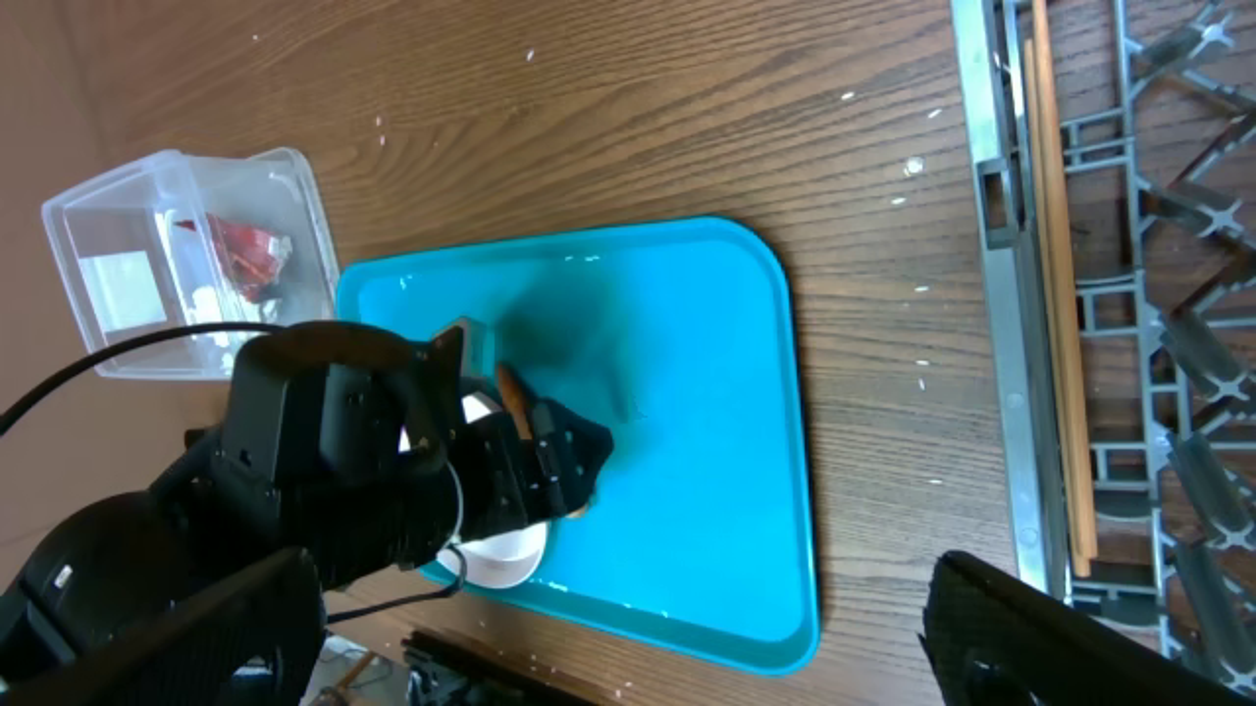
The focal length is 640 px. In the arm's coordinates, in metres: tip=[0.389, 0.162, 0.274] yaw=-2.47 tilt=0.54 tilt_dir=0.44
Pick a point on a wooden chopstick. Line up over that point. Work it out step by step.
Wooden chopstick: pixel (1048, 155)
Going straight down, the gripper lands at: (904, 276)
Error right in the picture ≈ 0.051 m
Error up in the picture ≈ 0.061 m
Picture right, in the arm's axes = (cos(yaw), sin(yaw)) = (cos(-2.47), sin(-2.47)) = (-0.783, -0.622)
Picture up, in the arm's axes = (-sin(yaw), cos(yaw)) = (0.622, -0.783)
Move = error right * picture right + error up * picture up = 0.051 * (-0.783, -0.622) + 0.061 * (0.622, -0.783) = (-0.002, -0.079) m
New position = tip + move = (0.389, 0.162) + (-0.002, -0.079) = (0.387, 0.083) m
Length of the move = sqrt((-0.002)^2 + (-0.079)^2) = 0.079 m
Lined up to begin with (within 0.02 m)? 0.079 >= 0.02, so no
